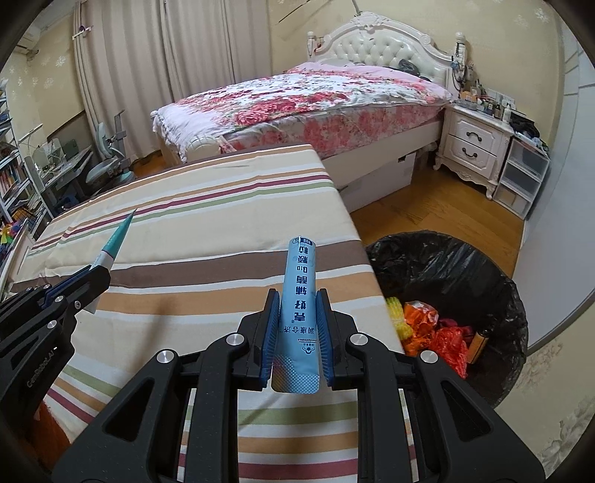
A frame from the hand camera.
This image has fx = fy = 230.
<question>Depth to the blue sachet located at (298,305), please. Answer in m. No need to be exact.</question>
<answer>0.11</answer>
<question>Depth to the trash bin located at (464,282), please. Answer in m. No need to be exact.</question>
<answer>0.27</answer>
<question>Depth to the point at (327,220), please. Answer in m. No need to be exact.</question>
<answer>0.23</answer>
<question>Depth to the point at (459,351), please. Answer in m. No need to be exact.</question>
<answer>0.21</answer>
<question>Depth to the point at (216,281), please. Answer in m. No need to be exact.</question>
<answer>0.19</answer>
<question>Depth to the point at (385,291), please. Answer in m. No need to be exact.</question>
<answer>0.31</answer>
